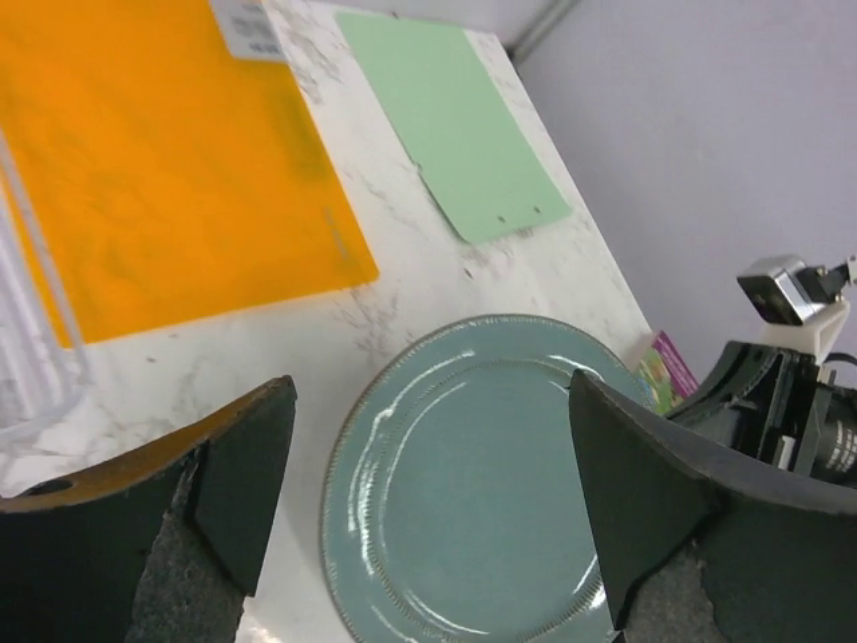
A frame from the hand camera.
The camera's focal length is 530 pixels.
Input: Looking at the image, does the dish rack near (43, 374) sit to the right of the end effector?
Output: No.
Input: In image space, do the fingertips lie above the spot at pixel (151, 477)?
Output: Yes.
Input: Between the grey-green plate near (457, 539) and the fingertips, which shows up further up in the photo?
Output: The fingertips.
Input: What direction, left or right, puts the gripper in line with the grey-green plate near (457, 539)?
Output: Right.
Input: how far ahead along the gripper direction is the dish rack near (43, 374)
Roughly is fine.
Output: Approximately 0.09 m.
